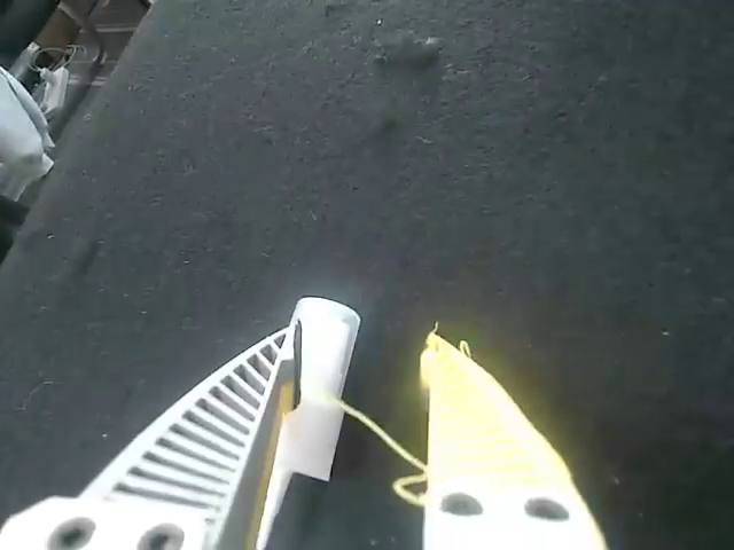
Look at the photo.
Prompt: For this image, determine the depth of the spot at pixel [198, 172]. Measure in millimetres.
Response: About 147 mm.

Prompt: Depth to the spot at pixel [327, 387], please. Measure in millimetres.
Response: About 107 mm.

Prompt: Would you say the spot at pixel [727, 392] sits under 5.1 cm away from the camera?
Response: No.

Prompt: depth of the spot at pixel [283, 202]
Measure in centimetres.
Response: About 13.0 cm.

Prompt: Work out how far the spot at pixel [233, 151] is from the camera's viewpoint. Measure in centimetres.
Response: About 14.4 cm.

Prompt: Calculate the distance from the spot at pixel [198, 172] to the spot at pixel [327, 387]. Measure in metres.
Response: About 0.075 m.

